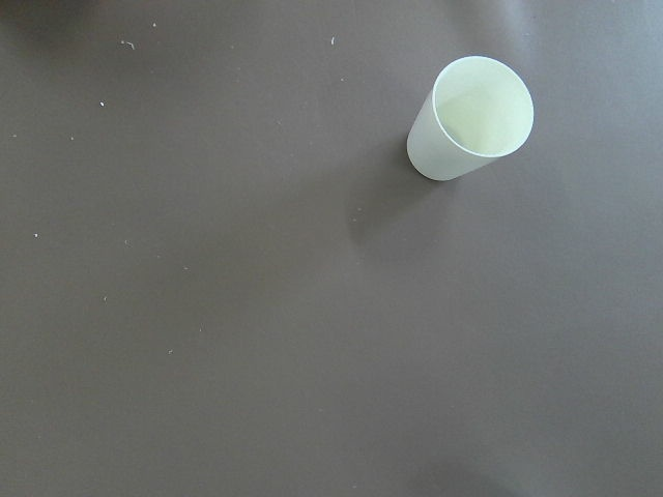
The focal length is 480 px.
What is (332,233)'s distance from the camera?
0.385 meters

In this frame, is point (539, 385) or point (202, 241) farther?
point (539, 385)

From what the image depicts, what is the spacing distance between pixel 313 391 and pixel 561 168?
29.7 cm

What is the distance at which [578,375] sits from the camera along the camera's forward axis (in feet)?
1.320

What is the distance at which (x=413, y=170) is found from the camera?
1.341 ft

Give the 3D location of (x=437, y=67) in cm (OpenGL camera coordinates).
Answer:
(9.5, 16.5, -43.2)

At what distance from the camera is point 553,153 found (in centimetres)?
43.8

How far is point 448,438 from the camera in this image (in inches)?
14.63

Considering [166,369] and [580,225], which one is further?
[580,225]

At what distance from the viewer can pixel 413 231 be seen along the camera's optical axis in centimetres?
39.8

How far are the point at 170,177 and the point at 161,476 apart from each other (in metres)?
0.215

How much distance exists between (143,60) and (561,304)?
1.309 ft

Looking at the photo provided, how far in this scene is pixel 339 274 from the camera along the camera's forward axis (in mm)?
379

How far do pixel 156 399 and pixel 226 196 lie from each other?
0.156 metres

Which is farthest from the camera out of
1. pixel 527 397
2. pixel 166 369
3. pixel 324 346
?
pixel 527 397

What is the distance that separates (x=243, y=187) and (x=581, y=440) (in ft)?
1.119

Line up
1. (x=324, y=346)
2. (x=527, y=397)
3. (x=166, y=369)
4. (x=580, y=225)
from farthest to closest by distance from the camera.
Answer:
(x=580, y=225)
(x=527, y=397)
(x=324, y=346)
(x=166, y=369)

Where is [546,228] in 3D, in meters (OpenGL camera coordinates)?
(0.188, 0.020, -0.423)

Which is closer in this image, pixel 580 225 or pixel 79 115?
pixel 79 115

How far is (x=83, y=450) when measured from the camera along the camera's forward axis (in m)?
0.323

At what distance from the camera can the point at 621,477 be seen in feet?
1.288

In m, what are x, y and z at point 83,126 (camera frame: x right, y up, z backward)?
(-0.187, 0.094, -0.363)

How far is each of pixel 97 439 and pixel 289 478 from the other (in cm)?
13.4
